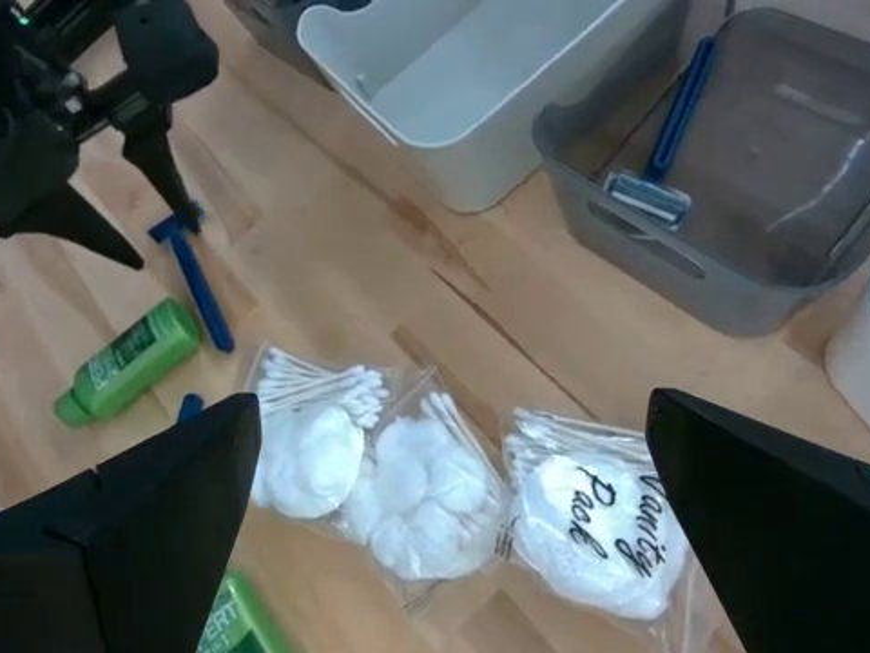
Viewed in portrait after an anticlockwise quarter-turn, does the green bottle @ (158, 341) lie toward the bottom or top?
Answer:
Bottom.
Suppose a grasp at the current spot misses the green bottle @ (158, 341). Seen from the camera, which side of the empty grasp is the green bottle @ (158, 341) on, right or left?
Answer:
Left.
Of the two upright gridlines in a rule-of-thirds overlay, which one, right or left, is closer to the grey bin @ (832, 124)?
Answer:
Right.
